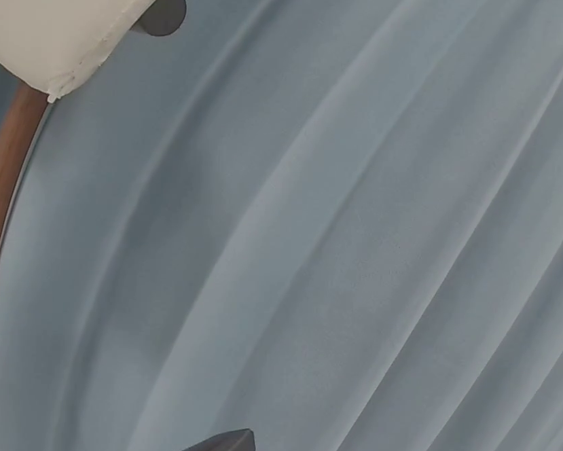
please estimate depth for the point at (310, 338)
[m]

Close to 0.391 m.

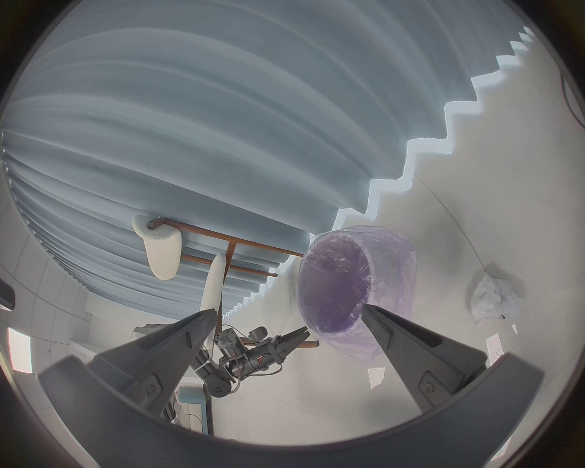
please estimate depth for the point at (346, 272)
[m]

Close to 0.434 m.

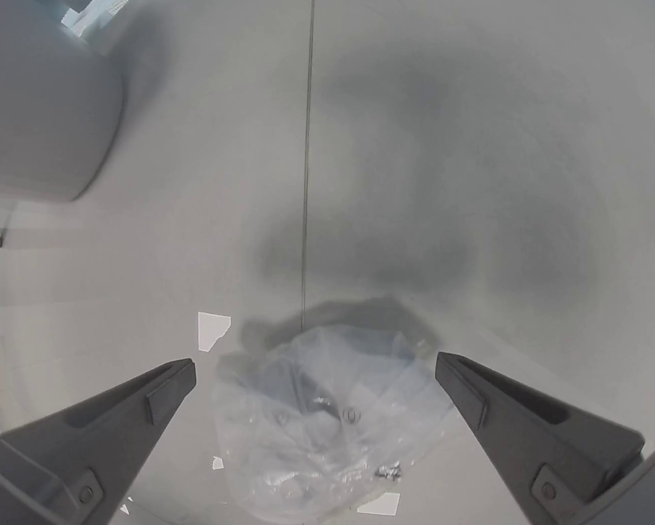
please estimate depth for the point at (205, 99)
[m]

Close to 0.182 m.

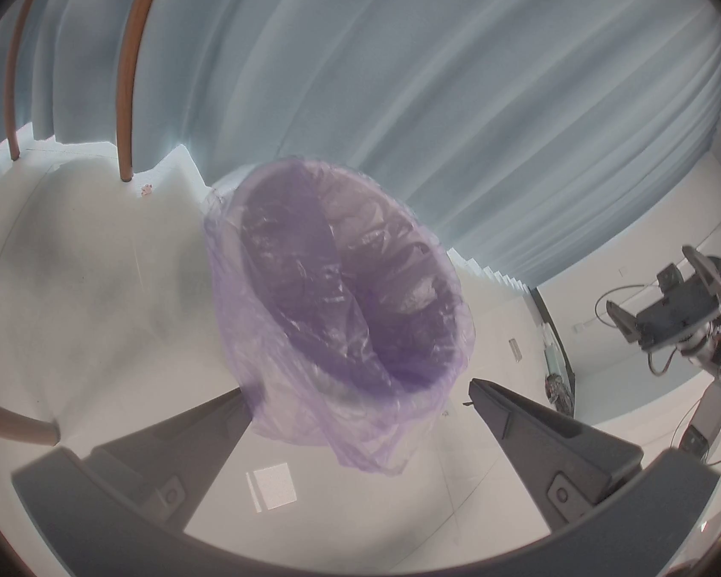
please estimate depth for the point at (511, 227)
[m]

Close to 0.771 m.

